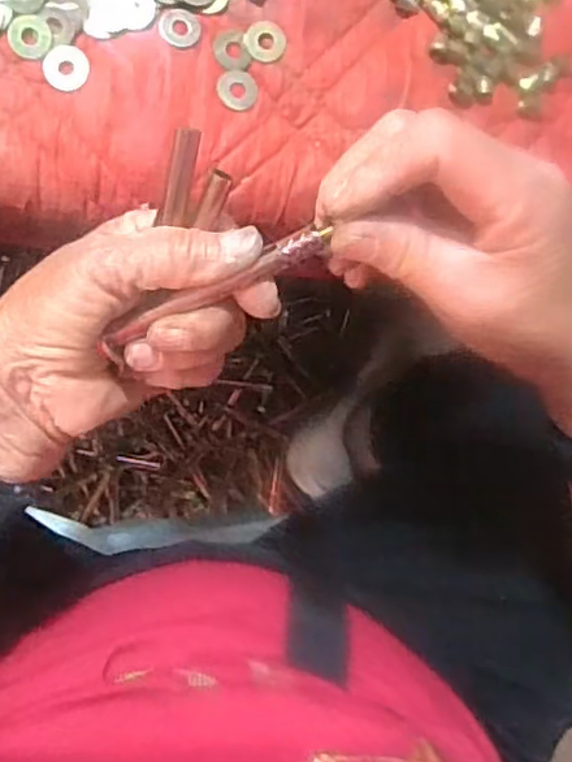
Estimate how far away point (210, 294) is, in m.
0.276
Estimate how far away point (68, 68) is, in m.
0.378
